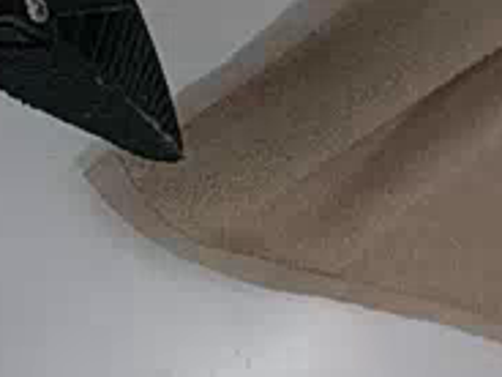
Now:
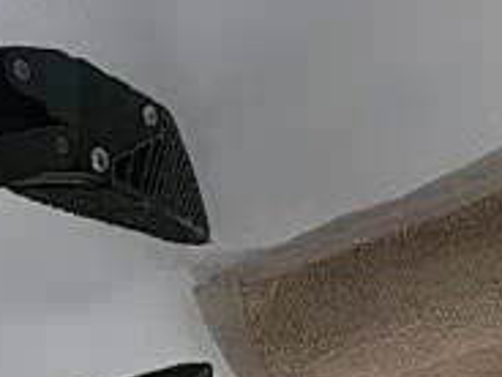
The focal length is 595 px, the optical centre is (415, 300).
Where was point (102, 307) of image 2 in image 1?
[13, 207]
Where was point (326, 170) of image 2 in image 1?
[160, 50]
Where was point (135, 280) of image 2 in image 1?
[33, 177]
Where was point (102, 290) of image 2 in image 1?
[8, 193]
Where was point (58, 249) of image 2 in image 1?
out of view
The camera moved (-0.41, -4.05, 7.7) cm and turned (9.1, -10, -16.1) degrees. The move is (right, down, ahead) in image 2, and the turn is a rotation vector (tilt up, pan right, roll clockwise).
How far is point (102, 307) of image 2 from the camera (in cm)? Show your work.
Same point in image 1: (13, 207)
Lens distortion: too large to triangulate
Depth by eye ≈ 21.0 cm
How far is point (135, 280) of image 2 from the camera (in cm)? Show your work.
Same point in image 1: (33, 177)
Lens distortion: small
Without the rotation = (33, 177) rotated by (-9.1, 10, 16.1) degrees = (204, 202)
Parallax in y = 202 - 280 = -78 px
Pixels from centre = 202 - 300 = -98 px
Depth = (focal length × move down - pixels from centre × move ahead) / parallax = (595 × (-4.05) - (-98) × 7.7) / (-78) = (-2409.75 - (-754.6)) / (-78) = -1655.15 / (-78) = 21.2 cm
